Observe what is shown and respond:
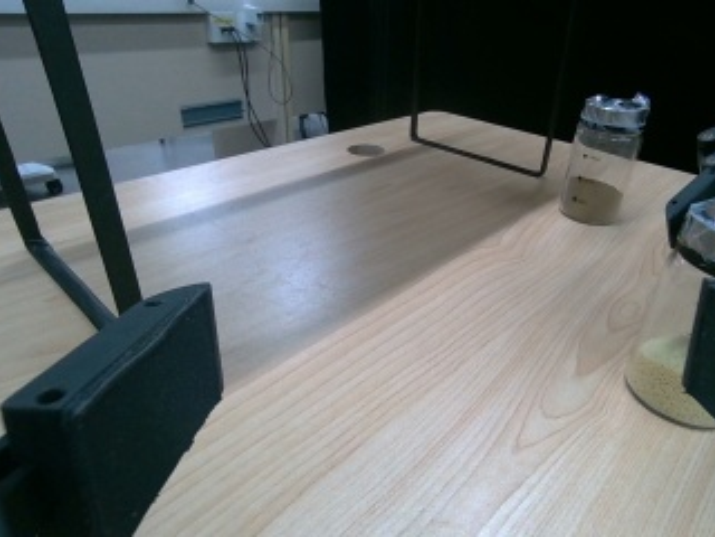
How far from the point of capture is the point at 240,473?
252 mm

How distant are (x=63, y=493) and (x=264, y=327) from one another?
0.303 m

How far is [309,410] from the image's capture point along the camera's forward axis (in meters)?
0.287

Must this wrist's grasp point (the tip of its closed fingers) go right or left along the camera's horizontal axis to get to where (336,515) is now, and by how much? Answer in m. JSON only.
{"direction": "left", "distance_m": 0.029}

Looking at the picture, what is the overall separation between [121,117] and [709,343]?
67.92 inches

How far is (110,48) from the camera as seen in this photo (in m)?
1.447

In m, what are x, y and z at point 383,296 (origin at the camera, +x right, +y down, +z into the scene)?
(0.021, 0.022, 0.391)

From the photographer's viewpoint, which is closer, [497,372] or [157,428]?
[157,428]

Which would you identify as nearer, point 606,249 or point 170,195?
point 606,249

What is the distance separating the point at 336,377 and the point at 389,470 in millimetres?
77

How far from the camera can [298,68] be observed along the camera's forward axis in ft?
6.000

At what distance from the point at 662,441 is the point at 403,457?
147mm

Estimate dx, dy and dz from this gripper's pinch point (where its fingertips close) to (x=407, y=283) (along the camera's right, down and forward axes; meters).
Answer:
(0.023, 0.004, 0.296)

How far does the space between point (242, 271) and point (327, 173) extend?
0.825ft

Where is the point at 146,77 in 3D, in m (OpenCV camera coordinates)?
(-0.641, -0.584, 1.542)

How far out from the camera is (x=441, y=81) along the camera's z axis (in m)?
1.519

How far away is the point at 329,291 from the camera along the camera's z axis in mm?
399

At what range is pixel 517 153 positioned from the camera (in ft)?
2.357

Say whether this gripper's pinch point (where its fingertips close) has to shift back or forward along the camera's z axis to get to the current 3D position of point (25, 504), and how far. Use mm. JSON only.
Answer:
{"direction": "back", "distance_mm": 56}

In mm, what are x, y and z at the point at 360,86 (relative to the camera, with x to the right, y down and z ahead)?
(14, -618, 1657)

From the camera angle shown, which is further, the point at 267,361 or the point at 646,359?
the point at 267,361

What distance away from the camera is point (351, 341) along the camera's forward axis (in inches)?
13.50

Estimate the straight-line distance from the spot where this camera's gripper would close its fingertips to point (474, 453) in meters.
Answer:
0.177

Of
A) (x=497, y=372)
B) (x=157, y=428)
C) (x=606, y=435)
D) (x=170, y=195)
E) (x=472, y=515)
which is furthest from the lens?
(x=170, y=195)

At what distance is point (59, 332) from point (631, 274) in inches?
17.96

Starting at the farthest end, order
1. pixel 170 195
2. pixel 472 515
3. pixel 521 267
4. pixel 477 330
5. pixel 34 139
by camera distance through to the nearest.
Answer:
pixel 34 139 → pixel 170 195 → pixel 521 267 → pixel 477 330 → pixel 472 515

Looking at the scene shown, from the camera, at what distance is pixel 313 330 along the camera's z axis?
0.356 metres
